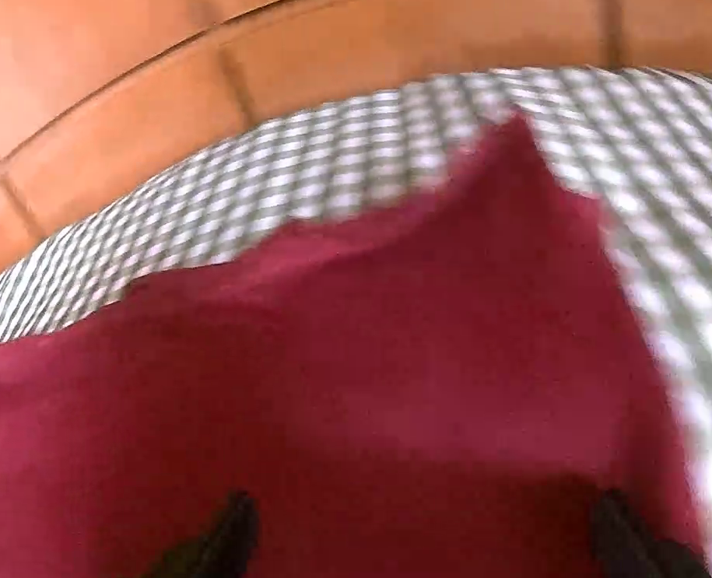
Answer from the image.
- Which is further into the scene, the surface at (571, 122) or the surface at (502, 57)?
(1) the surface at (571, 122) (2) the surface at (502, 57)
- 2
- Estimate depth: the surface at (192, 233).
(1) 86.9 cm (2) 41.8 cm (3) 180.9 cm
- 2
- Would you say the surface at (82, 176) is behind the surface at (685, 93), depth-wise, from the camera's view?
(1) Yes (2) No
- 1
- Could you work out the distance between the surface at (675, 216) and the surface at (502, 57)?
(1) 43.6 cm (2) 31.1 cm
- 2
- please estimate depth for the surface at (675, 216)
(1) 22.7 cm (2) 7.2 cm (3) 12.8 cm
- 1
